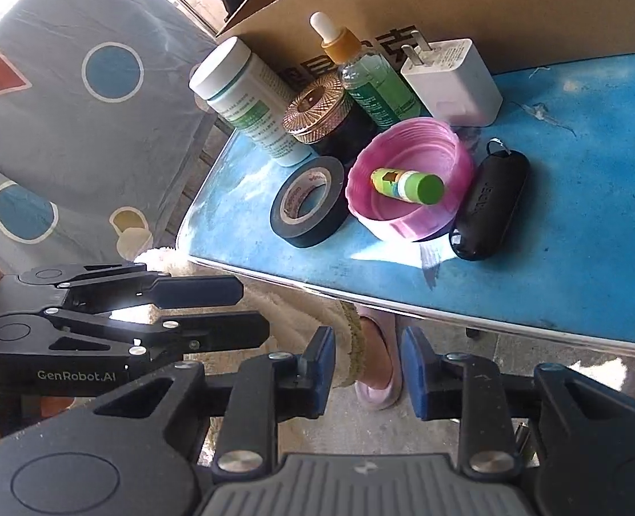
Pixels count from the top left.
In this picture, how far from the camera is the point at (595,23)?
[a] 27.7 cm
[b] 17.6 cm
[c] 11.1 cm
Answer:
b
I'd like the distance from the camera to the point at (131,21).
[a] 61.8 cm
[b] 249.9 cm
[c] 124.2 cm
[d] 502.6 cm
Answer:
c
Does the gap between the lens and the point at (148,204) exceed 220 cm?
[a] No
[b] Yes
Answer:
a
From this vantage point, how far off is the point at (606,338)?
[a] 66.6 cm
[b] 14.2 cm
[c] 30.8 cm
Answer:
b
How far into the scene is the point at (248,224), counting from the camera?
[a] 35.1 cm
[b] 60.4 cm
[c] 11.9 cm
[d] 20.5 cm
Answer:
a
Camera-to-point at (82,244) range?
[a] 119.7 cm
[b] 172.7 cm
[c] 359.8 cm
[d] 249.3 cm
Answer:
a
